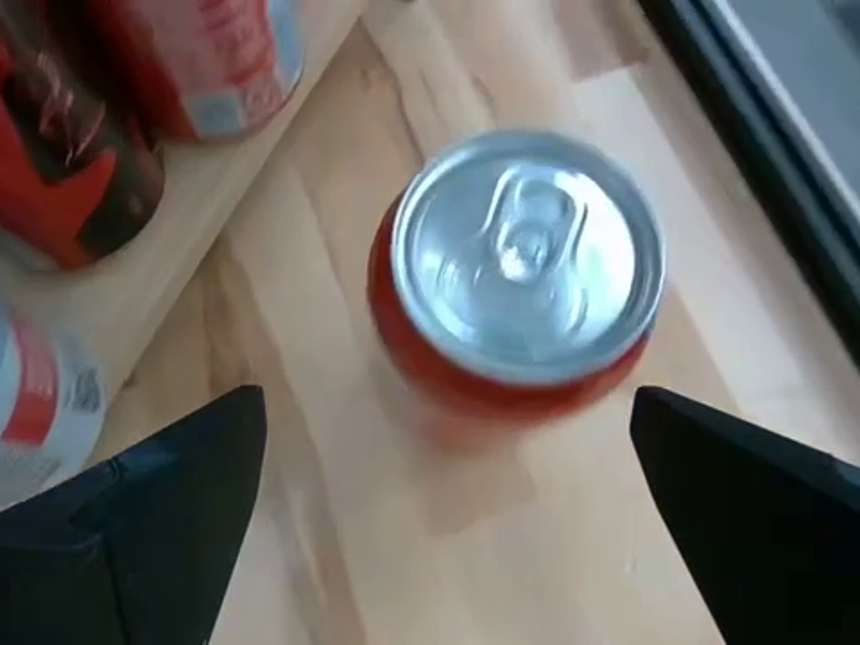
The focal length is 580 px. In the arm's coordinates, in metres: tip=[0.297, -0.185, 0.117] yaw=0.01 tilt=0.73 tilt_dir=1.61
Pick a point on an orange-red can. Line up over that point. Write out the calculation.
Orange-red can: pixel (520, 285)
Going straight down, the gripper lands at: (459, 429)
Offset right in the picture: about 0.012 m
Offset up in the picture: about 0.025 m
Picture right, in the arm's axes = (cos(yaw), sin(yaw)) = (cos(0.01), sin(0.01)) = (1.000, 0.010)
Picture up, in the arm's axes = (-sin(yaw), cos(yaw)) = (-0.010, 1.000)
Move = offset right * picture right + offset up * picture up = 0.012 * (1.000, 0.010) + 0.025 * (-0.010, 1.000) = (0.012, 0.025) m
New position = tip + move = (0.297, -0.185) + (0.012, 0.025) = (0.309, -0.160) m
Length of the move = sqrt(0.012^2 + 0.025^2) = 0.028 m
Lined up to begin with (within 0.02 m)? 0.028 >= 0.02, so no
